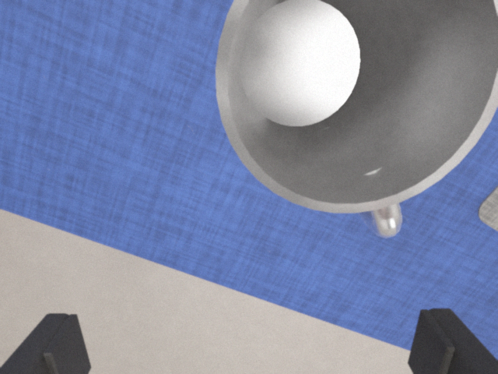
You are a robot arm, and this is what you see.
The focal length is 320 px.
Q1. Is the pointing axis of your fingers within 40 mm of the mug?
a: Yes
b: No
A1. b

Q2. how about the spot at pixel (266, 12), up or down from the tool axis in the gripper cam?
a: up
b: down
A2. a

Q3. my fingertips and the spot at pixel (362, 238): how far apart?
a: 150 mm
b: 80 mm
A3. a

